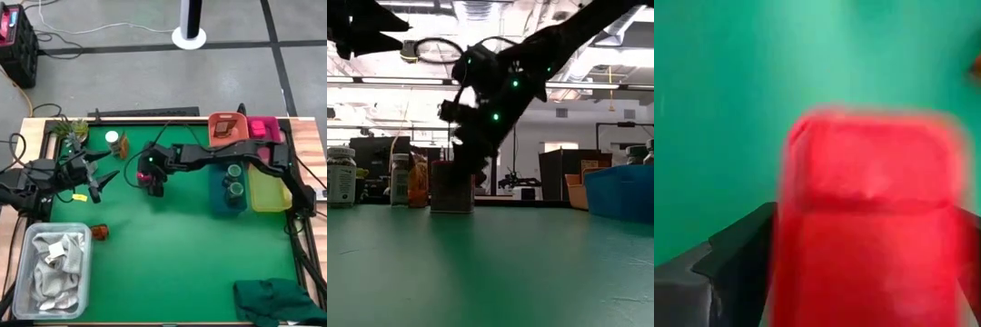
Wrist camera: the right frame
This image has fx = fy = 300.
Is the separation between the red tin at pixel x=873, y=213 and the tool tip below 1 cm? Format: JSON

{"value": false}

